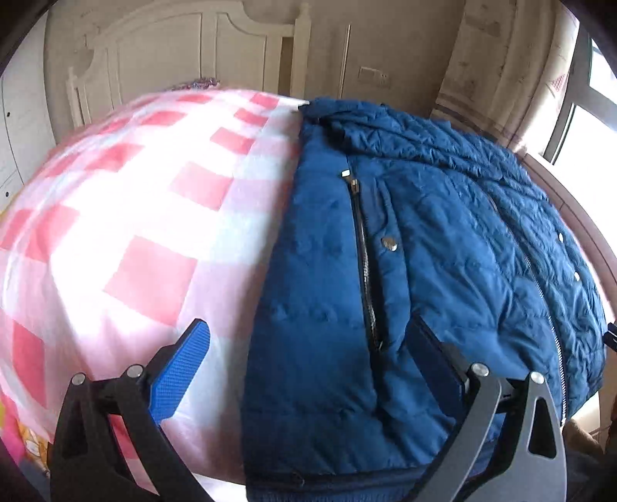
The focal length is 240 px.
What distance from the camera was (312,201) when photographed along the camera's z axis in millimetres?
190

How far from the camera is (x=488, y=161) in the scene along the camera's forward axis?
0.997 ft

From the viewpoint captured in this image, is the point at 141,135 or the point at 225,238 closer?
the point at 225,238

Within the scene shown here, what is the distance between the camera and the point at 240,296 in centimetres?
15.4

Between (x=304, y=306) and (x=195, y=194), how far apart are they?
0.146m

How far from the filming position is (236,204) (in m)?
0.208

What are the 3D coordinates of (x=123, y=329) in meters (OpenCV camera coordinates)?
(-0.115, 0.046, 0.111)

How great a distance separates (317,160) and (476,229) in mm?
173

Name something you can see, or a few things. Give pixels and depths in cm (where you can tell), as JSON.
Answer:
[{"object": "white headboard", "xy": [173, 50]}, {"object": "large blue padded jacket", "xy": [425, 250], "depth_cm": 15.7}]

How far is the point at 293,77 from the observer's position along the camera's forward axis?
2.890 feet

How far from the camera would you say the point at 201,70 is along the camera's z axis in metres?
0.804

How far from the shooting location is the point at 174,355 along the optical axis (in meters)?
0.076

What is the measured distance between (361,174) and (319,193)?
0.206 ft

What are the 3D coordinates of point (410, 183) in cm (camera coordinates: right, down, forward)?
(10.3, -7.2, 21.6)

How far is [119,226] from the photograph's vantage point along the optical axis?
13.9 centimetres

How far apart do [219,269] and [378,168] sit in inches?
7.53

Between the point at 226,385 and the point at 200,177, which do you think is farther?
the point at 200,177

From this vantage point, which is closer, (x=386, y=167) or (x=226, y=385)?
(x=226, y=385)
